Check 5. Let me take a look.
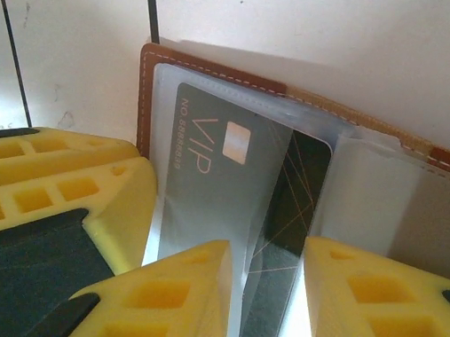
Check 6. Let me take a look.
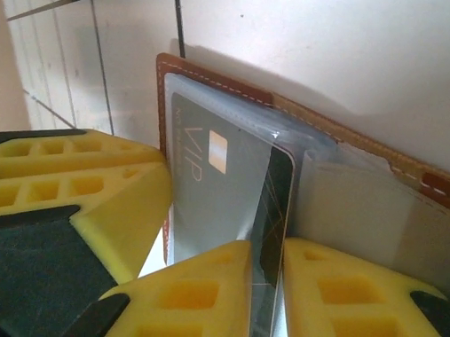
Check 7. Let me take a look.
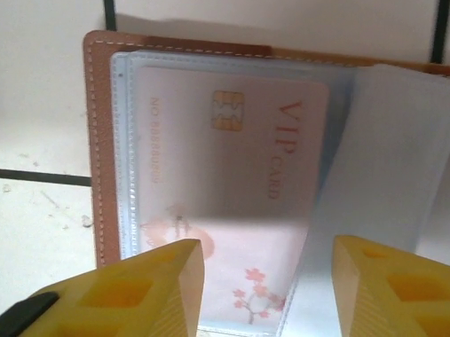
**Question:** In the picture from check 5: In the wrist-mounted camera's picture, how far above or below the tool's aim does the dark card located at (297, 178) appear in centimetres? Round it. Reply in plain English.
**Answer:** 2cm up in the tool frame.

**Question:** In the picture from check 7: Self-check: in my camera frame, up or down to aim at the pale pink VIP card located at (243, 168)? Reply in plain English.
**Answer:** The gripper should go up.

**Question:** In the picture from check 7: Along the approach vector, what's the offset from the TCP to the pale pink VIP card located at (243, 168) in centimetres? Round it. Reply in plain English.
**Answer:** 2cm forward.

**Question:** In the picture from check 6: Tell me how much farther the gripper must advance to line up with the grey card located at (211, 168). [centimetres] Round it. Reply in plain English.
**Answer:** The grey card located at (211, 168): 2cm.

